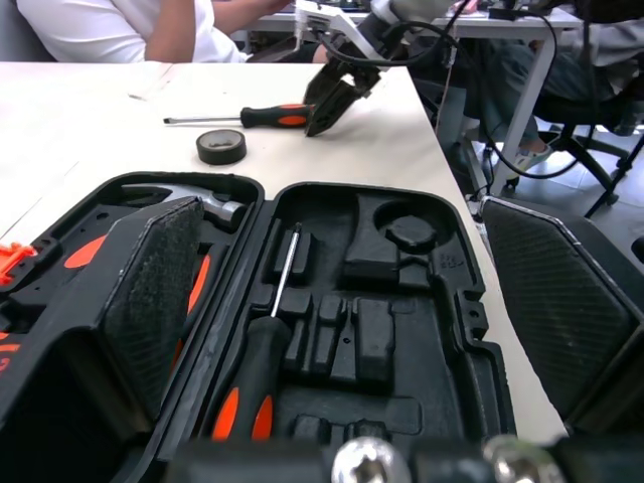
Question: Would a line sliding down from the top of the photo reach the tape roll before the thin metal shaft?
Answer: yes

Question: Would the left arm have the shorter reach to the case near (113, 379), if arms stood at the photo's left and right edges?
Answer: yes

